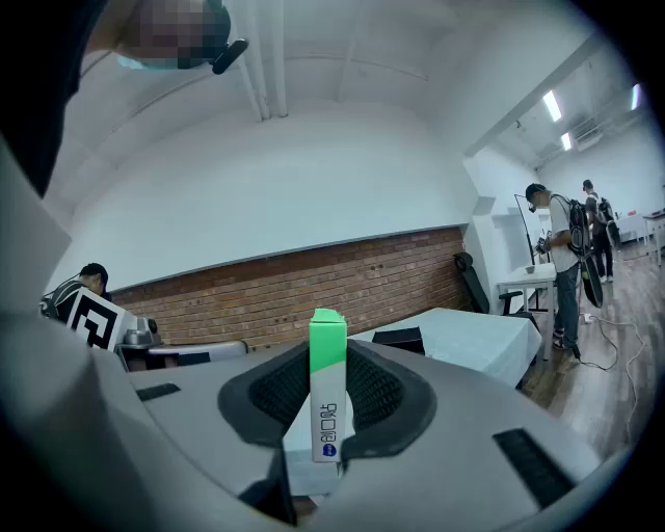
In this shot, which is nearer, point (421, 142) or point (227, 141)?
point (227, 141)

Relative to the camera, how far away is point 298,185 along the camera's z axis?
1041 mm

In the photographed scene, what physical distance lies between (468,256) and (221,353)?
1.693 metres

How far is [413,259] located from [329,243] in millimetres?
734

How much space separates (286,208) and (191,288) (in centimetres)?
95.1

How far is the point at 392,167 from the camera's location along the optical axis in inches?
46.90

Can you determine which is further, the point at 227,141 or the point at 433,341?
the point at 227,141

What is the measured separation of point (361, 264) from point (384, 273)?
0.209 meters

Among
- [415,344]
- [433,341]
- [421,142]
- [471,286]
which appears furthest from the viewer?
[421,142]

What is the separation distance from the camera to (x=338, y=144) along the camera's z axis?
1143 millimetres

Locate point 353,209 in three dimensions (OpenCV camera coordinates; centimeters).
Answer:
(15.9, -38.6, 108.0)

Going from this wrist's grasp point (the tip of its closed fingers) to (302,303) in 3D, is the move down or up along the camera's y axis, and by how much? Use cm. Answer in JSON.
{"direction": "down", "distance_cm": 23.1}

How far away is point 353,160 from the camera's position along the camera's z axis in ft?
3.746

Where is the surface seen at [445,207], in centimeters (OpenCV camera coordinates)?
(105.0, -52.0, 122.3)

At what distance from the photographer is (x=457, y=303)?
1.257 m

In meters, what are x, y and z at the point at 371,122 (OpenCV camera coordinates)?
(0.407, -1.443, 1.257)

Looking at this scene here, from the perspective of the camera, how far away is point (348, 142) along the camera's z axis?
1.163 metres

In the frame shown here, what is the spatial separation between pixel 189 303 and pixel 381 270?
152.2 cm

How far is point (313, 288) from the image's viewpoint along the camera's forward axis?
3.608ft

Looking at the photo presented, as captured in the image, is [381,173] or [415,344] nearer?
[415,344]

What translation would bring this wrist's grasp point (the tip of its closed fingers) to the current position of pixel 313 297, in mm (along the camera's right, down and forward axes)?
(-122, 188, 984)

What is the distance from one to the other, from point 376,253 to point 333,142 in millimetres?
1000

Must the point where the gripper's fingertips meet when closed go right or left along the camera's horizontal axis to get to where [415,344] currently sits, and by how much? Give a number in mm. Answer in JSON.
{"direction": "right", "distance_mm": 380}

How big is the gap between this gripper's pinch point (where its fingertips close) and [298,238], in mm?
938

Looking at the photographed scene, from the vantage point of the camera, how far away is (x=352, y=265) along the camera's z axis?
1163mm

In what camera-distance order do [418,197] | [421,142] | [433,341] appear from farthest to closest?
[421,142] > [418,197] > [433,341]

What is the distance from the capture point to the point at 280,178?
1027mm
